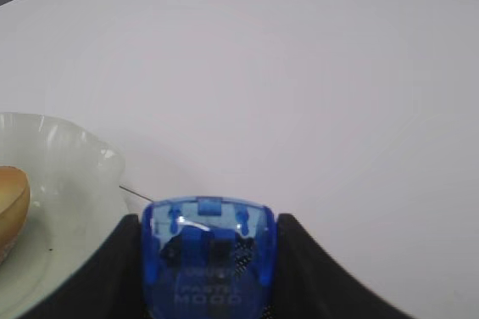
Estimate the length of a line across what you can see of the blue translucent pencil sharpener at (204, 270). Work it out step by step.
True size ≈ 3.2 cm
Edge pixels: (143, 270), (272, 270)
Size in pixels = 272 - 143 = 129 px
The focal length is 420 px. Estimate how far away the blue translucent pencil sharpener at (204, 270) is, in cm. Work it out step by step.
Depth = focal length * true size / size in pixels = 420 * 3.2 / 129 = 10.4 cm
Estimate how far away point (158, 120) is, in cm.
42.7
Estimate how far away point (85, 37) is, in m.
0.576
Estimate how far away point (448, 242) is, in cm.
30.2
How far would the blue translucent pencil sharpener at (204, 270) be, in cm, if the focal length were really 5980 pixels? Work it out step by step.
Depth = focal length * true size / size in pixels = 5980 * 3.2 / 129 = 148.3 cm
